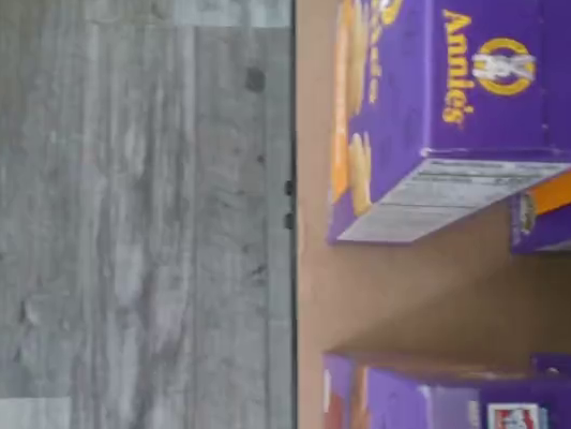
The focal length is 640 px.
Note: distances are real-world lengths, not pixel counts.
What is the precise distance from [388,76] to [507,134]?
0.180 feet

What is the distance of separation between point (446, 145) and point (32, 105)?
0.345 metres

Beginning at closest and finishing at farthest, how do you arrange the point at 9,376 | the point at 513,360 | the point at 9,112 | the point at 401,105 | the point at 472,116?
the point at 472,116 → the point at 401,105 → the point at 513,360 → the point at 9,376 → the point at 9,112

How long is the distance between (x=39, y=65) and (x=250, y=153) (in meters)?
0.153

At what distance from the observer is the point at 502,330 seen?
0.361 m

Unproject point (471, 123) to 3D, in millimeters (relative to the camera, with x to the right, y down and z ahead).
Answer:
(49, -24, 169)

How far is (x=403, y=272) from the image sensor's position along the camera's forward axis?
364 millimetres

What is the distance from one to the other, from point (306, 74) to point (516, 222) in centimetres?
14.7

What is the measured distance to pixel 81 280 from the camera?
420 millimetres

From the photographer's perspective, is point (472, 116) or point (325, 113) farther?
point (325, 113)

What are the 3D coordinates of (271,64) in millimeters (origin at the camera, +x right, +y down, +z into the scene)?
(-10, -104, 454)

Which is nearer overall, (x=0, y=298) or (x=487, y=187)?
(x=487, y=187)

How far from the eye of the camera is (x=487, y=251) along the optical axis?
14.48 inches

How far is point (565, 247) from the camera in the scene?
33.0 cm

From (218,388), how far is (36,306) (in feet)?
0.416

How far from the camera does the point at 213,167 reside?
0.439m

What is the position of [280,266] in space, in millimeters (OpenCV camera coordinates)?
(-4, 35, 431)

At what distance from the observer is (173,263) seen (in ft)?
1.398

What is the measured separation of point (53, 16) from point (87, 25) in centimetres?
2.4

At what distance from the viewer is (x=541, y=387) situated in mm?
159

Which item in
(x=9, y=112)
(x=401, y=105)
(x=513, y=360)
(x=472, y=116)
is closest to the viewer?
(x=472, y=116)

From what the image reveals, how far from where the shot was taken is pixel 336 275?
363mm

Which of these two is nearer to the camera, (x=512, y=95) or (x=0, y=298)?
(x=512, y=95)
